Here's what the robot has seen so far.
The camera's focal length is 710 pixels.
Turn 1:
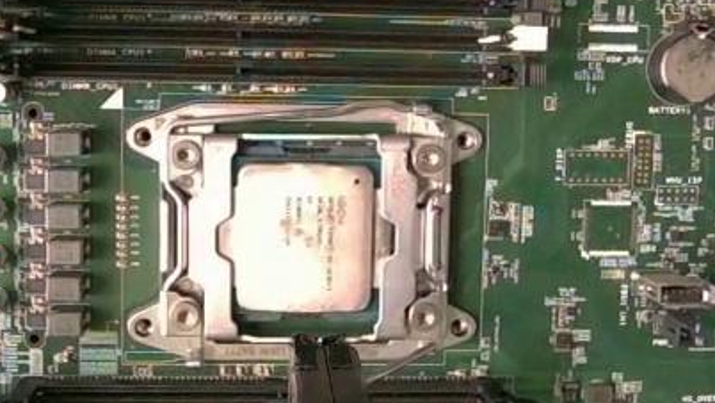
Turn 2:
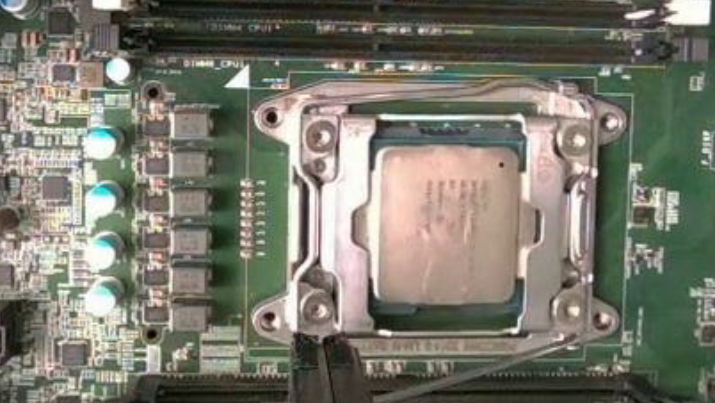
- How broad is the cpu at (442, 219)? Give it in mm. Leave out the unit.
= 41
